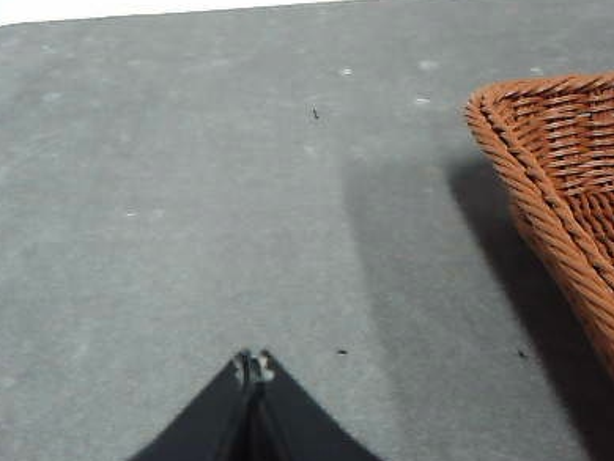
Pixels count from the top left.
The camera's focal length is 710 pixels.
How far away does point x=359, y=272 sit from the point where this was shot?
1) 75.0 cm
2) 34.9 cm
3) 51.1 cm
2

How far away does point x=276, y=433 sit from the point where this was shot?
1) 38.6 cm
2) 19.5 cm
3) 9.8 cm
3

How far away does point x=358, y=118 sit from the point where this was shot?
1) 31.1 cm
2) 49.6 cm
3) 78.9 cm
2

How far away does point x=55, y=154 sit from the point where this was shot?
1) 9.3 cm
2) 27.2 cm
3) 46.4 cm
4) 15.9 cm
3

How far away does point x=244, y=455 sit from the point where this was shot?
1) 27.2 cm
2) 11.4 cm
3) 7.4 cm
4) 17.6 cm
2

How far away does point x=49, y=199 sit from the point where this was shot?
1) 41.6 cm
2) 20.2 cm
1

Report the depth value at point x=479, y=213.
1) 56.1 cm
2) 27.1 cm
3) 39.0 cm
3

